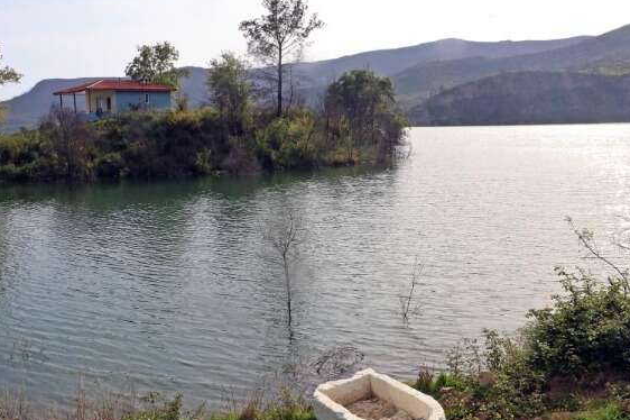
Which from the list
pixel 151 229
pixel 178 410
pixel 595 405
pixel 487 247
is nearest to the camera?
pixel 595 405

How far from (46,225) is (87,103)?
35.9 metres

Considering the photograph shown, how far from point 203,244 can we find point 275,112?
4337 centimetres

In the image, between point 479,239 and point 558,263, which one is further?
point 479,239

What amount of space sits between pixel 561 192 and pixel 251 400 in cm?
3333

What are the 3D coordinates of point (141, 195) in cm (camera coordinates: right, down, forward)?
(-1286, -104, 4771)

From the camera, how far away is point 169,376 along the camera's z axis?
558 inches

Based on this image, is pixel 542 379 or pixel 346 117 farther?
pixel 346 117

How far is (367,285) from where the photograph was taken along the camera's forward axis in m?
20.4

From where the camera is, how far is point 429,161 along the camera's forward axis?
68504 millimetres

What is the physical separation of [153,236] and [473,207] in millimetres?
17223

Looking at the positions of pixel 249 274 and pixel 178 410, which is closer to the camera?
pixel 178 410

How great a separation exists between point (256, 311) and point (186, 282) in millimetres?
4521

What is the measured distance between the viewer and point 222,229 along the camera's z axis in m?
32.1

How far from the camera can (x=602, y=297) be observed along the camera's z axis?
36.5 feet

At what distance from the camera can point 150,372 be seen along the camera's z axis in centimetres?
1449

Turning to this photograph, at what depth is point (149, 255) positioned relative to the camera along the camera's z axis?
26.6m

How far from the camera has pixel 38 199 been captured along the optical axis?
48094mm

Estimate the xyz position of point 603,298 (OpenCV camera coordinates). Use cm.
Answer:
(506, 154, 1110)

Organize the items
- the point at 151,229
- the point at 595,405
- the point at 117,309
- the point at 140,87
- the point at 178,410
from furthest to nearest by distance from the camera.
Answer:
the point at 140,87, the point at 151,229, the point at 117,309, the point at 178,410, the point at 595,405

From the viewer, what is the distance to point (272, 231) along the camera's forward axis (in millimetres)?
30551

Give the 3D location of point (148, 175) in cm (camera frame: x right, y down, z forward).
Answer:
(-1586, -326, 6121)

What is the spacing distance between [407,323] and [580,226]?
51.0 ft
